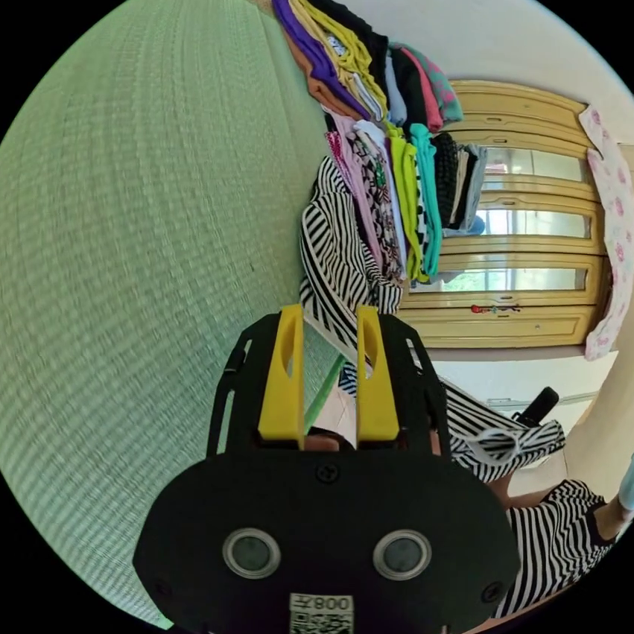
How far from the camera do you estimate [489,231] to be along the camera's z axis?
47.33 inches

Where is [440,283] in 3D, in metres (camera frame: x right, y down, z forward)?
(1.069, -0.291, 1.603)

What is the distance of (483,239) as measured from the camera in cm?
125.8

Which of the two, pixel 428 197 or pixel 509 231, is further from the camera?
pixel 509 231

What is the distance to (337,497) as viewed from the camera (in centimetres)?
4.2

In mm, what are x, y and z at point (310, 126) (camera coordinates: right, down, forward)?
(-22, -426, 352)

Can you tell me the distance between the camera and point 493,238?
3.964 feet

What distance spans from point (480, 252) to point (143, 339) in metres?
1.942

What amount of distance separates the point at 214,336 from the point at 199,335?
0.016 meters

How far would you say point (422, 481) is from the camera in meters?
0.042

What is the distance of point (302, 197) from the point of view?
1.077 feet

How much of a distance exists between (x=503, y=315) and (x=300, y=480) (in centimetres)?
218.1

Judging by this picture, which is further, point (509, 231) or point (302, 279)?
point (509, 231)

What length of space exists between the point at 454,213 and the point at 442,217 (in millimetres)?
87

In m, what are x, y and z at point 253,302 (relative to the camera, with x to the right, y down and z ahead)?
(-0.073, -0.017, 0.235)

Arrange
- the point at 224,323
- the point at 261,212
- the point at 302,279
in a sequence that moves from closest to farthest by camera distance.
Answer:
1. the point at 224,323
2. the point at 261,212
3. the point at 302,279

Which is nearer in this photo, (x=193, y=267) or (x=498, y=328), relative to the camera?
(x=193, y=267)

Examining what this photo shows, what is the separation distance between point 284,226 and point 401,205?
0.386 meters

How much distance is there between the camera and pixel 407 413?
6.6 centimetres

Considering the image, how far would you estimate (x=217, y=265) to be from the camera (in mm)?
194

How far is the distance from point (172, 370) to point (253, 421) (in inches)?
5.19

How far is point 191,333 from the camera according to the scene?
16.7 cm

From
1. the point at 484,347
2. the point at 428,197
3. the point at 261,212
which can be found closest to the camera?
the point at 261,212
